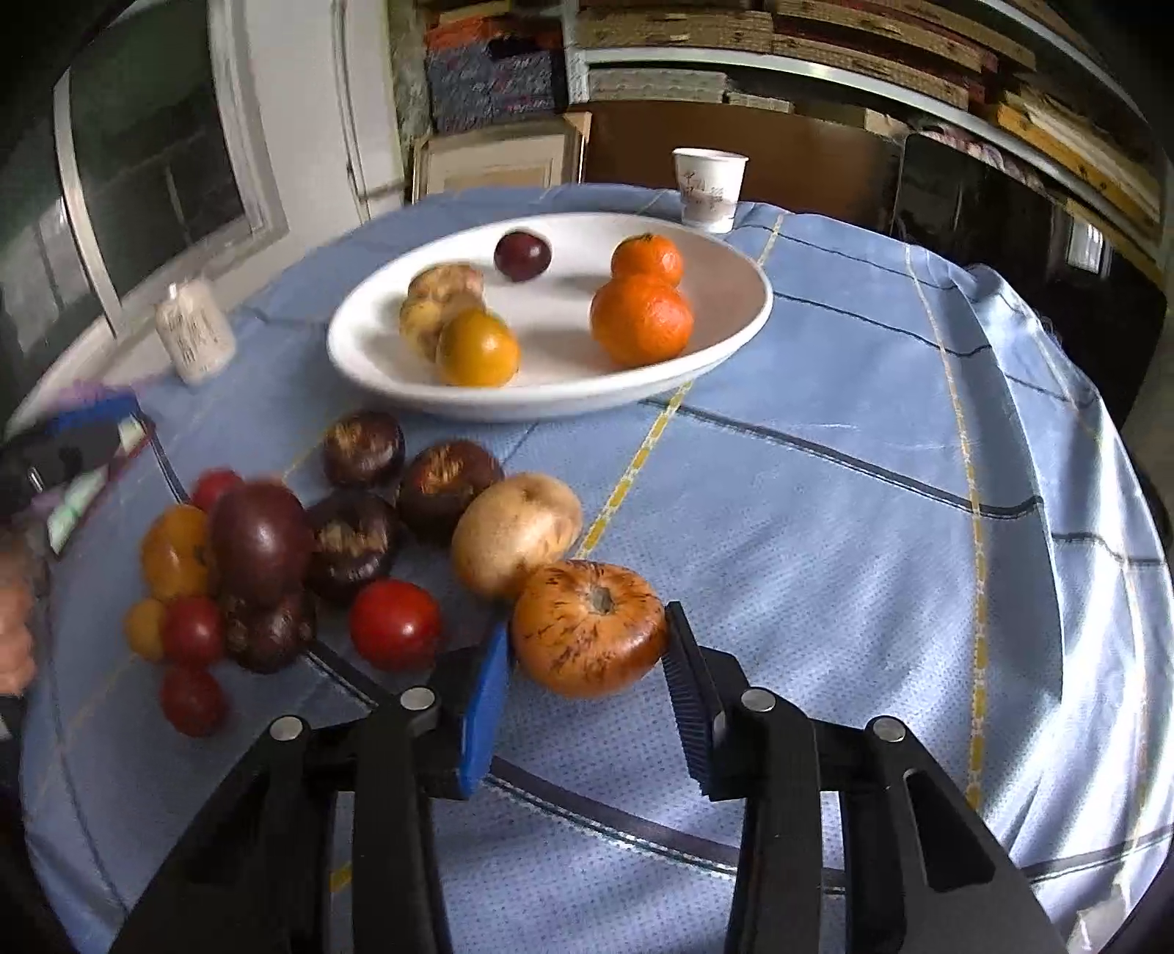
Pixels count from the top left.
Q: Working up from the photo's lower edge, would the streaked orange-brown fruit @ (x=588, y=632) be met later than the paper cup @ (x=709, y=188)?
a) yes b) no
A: b
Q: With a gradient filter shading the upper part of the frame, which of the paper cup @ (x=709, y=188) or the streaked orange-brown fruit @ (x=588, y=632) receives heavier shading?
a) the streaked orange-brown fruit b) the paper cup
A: b
